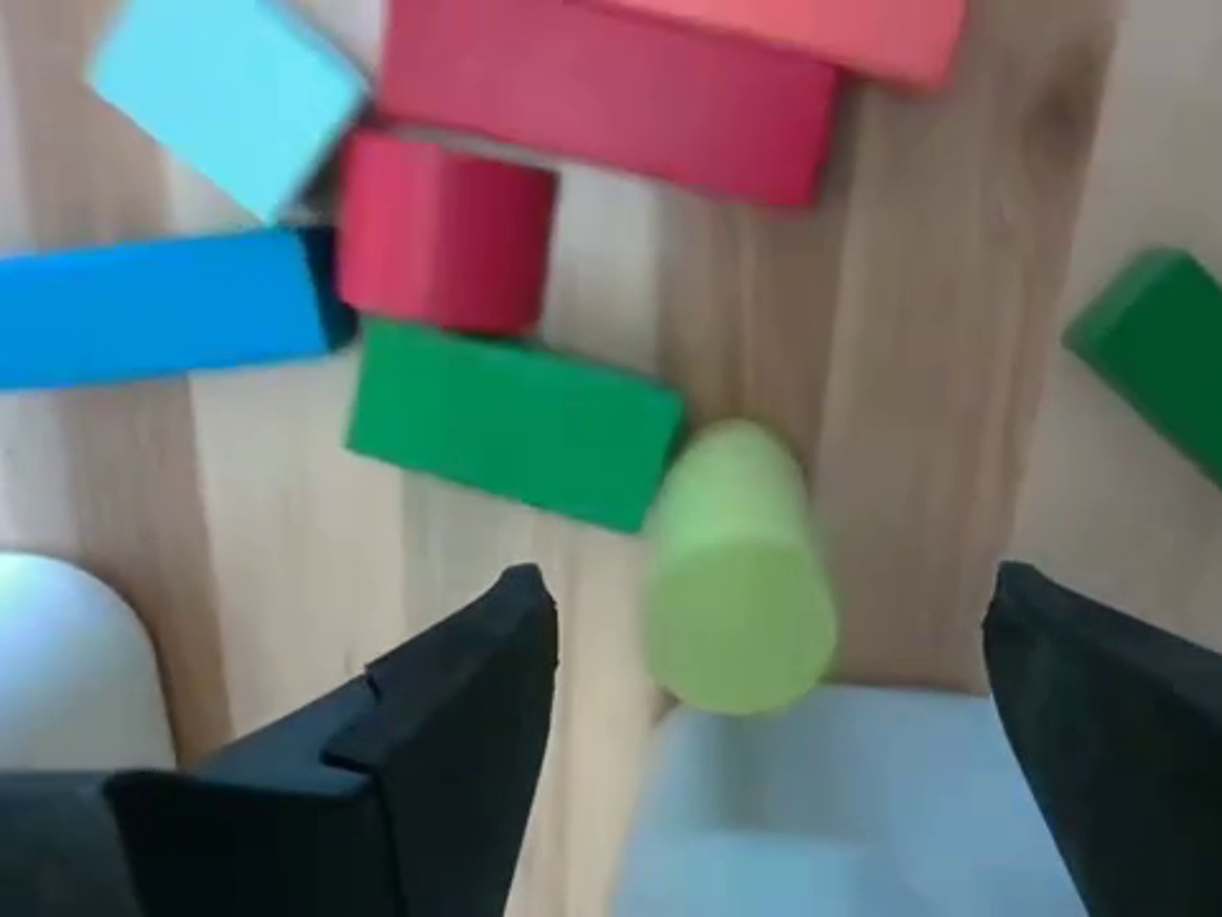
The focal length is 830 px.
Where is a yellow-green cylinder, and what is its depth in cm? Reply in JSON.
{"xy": [739, 587], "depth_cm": 11.7}
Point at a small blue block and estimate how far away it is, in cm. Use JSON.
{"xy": [87, 317], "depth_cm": 15.1}
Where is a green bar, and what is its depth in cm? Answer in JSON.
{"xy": [1169, 340], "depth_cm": 14.9}
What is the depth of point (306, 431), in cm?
17.2
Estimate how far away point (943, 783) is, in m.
0.151
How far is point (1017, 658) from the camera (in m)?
0.095
